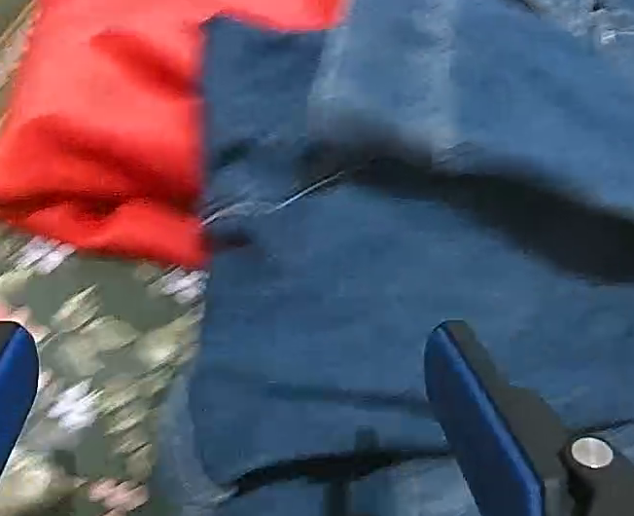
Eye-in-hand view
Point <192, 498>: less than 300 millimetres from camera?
Yes.
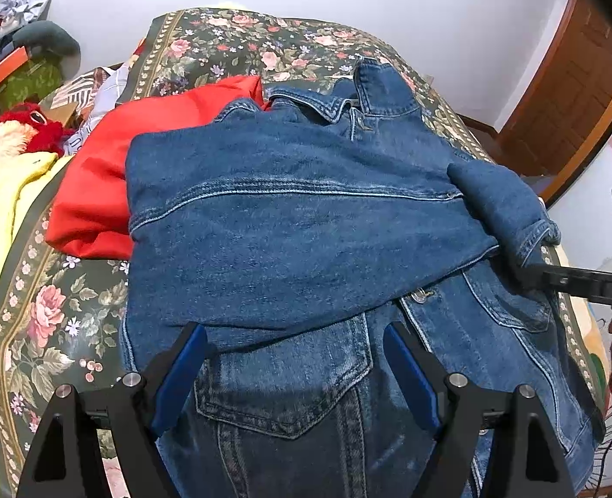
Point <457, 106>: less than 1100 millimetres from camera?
No.
